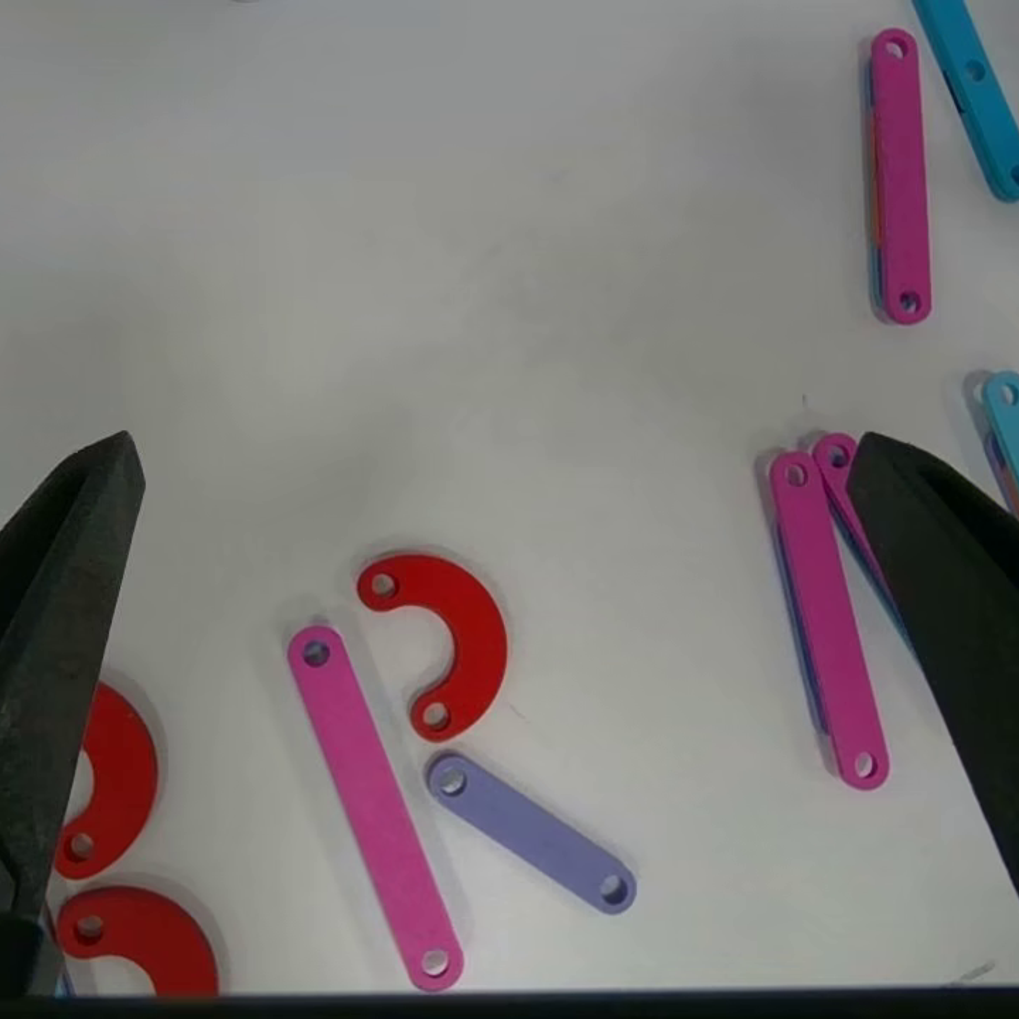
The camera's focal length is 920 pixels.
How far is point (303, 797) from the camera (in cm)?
32.2
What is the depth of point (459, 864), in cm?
32.6
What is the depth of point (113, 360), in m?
0.334
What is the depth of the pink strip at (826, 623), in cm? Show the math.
Actual size: about 13.0 cm
Endpoints: (785, 453), (867, 789)
Size in the image = sqrt((867 - 785)^2 + (789 - 453)^2) = 346 px
Depth = focal length * actual size / size in the image = 920 * 13.0 / 346 = 34.6 cm
